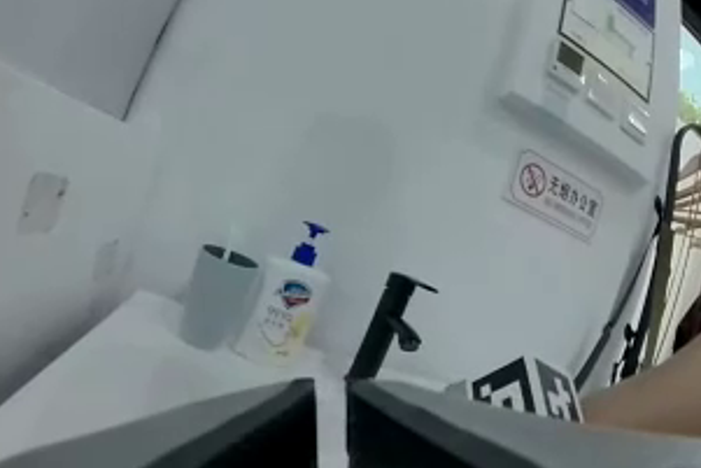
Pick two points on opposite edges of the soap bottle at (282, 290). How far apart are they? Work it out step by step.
Real span ≈ 7.7 cm
Endpoints: (261, 282), (315, 304)
Apparent span = √((315 − 261)² + (304 − 282)²) = 58 px
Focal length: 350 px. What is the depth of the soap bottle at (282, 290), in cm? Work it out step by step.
Depth = focal length × real span ÷ apparent span = 350 × 7.7 ÷ 58 = 46.5 cm
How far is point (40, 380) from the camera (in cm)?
22.7
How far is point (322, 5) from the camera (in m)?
0.568
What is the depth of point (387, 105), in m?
0.592
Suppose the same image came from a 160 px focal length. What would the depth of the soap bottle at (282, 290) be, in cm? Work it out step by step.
Depth = focal length × real span ÷ apparent span = 160 × 7.7 ÷ 58 = 21.2 cm
